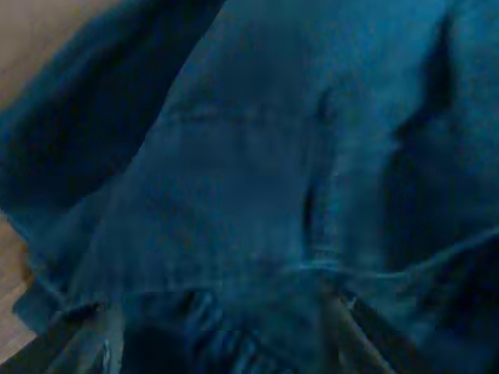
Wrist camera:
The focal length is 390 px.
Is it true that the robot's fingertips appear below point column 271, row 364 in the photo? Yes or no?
no
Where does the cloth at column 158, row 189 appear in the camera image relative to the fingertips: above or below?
above
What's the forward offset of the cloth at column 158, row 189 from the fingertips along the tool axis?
2.5 centimetres
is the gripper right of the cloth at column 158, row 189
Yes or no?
yes
